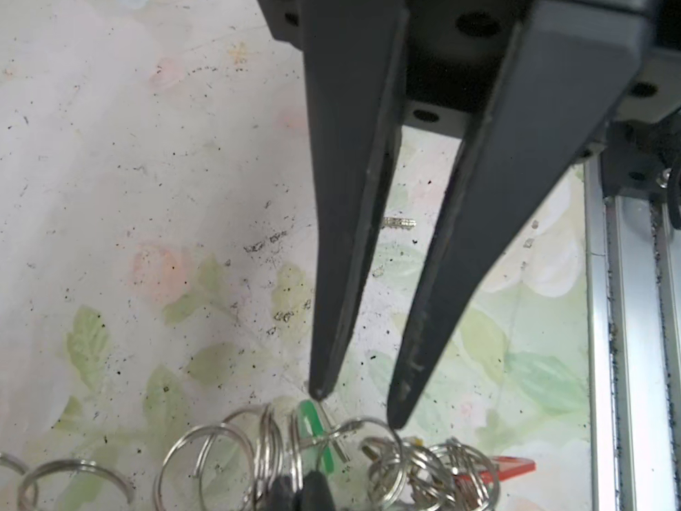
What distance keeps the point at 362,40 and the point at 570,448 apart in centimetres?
27.1

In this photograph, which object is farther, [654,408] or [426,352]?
[654,408]

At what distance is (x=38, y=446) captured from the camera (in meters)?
0.270

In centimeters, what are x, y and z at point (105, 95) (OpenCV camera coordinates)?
(-20.4, -13.0, 38.1)

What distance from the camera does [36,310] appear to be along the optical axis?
30.5 cm

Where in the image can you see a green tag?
[311,424]

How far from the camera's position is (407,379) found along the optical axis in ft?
0.309

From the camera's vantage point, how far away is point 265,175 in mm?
348

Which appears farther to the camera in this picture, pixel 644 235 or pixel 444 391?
pixel 644 235

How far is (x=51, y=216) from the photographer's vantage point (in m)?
0.334

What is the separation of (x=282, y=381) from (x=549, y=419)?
0.518 ft

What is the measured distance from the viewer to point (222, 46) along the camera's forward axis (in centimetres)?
40.3

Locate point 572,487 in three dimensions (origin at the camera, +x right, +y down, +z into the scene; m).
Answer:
(0.125, 0.118, 0.272)

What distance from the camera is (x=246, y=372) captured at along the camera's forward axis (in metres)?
0.291

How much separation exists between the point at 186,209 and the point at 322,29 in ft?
0.913

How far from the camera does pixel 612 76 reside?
76 millimetres

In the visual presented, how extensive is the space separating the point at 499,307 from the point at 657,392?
0.318 ft

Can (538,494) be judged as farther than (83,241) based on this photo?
No
